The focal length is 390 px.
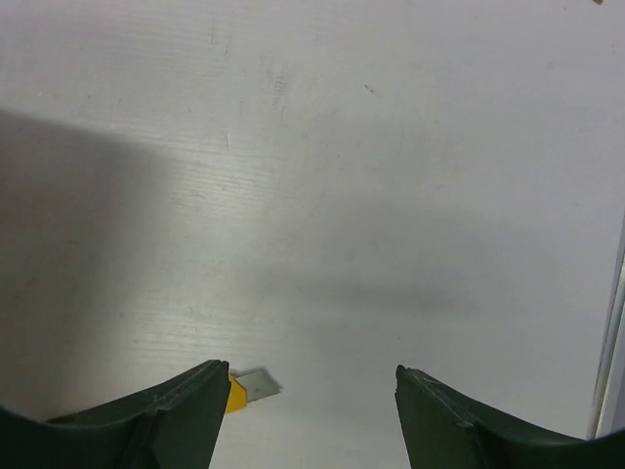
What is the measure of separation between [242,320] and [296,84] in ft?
0.465

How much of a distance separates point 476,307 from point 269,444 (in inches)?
6.22

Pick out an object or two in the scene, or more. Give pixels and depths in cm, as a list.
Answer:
- knife [247,389]: 23.8 cm

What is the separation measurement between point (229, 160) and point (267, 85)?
0.155 feet

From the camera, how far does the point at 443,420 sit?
87 millimetres

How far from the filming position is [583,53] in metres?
0.225

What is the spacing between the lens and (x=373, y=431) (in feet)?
0.813

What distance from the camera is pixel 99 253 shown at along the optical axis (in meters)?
0.222

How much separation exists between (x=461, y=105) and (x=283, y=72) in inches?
4.14

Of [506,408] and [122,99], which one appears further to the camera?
[506,408]

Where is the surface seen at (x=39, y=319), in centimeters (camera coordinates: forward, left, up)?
(22.5, 16.0, -5.1)

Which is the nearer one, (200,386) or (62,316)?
(200,386)

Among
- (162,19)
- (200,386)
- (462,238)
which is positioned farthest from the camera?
(462,238)

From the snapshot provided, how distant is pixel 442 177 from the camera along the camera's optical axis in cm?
22.9

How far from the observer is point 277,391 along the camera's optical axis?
240mm

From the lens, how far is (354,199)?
0.227 m

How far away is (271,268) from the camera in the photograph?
0.752 ft

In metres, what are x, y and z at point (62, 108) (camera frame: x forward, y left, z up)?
(0.210, 0.137, 0.069)
